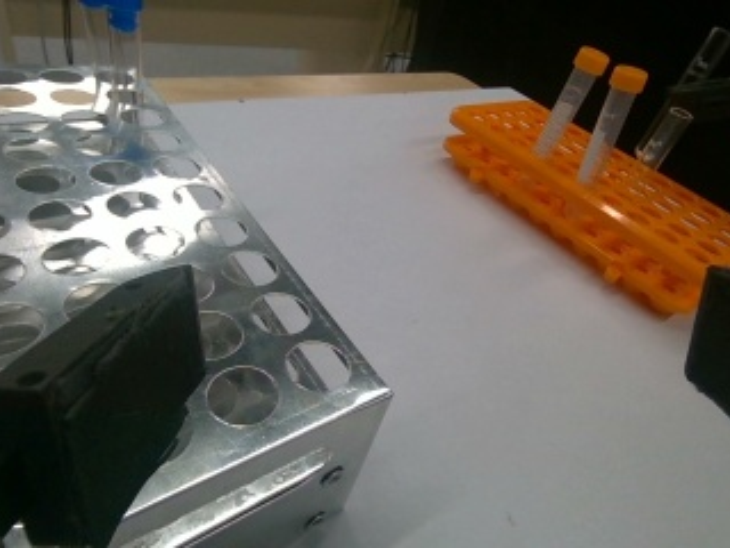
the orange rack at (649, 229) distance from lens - 325 mm
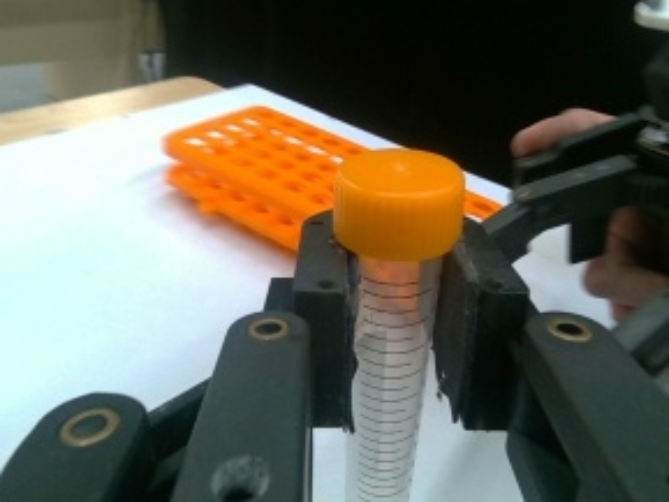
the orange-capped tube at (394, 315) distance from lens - 98 mm
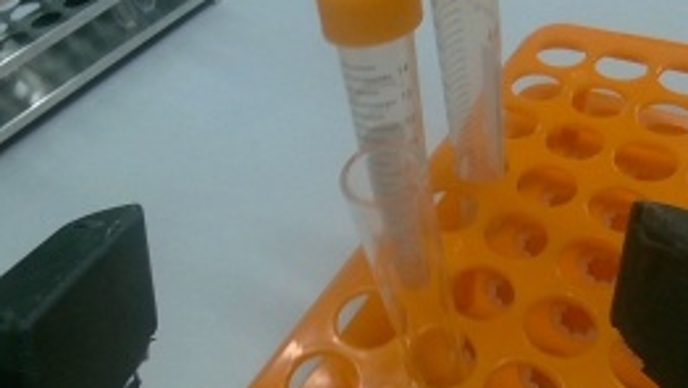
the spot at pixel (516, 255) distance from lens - 166 mm
